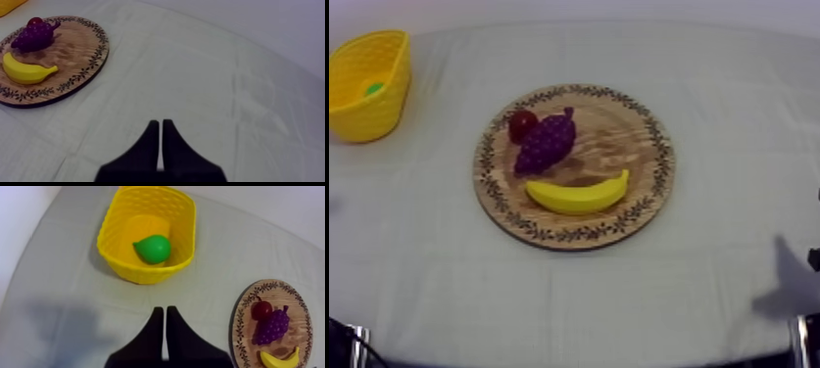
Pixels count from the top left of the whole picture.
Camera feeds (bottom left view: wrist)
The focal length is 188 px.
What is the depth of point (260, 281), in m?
0.48
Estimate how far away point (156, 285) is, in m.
0.46
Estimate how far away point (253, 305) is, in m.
0.46
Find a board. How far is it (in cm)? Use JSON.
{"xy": [240, 331], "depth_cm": 42.7}
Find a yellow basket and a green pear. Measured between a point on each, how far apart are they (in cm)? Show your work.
Yellow basket: pixel (186, 239), depth ≈ 40.7 cm
Green pear: pixel (154, 248), depth ≈ 42.7 cm
Gap across the image ≈ 7.4 cm
Depth gap = 42.7 − 40.7 = 2.0 cm
Total distance = √(gap across the image² + depth gap²) = √(7.4² + 2.0²) = 7.7 cm
